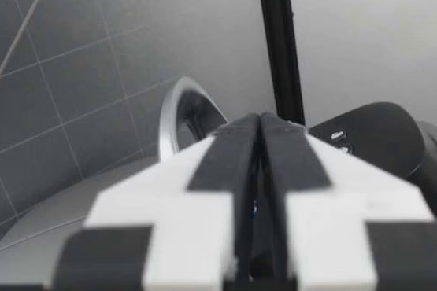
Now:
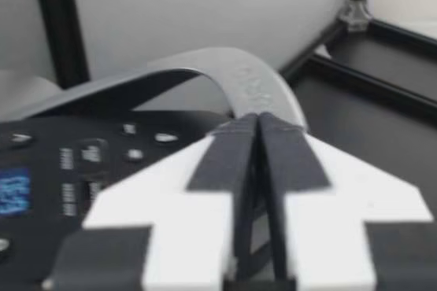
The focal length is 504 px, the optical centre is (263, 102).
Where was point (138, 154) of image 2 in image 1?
hidden
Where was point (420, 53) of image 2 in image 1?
out of view
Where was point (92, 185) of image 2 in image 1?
hidden
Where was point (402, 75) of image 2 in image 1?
out of view
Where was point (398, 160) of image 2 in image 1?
out of view
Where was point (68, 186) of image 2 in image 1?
hidden
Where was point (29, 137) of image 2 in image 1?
hidden
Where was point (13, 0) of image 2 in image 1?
[263, 100]
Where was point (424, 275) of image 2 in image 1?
on the gripper
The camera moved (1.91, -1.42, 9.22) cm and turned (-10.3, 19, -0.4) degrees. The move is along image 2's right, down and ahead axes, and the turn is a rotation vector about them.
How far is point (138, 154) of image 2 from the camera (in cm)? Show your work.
Same point in image 1: hidden, so can't triangulate
Estimated depth ≈ 18.8 cm
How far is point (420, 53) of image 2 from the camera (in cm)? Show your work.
Same point in image 1: out of view, so can't triangulate
Estimated depth ≈ 74.6 cm
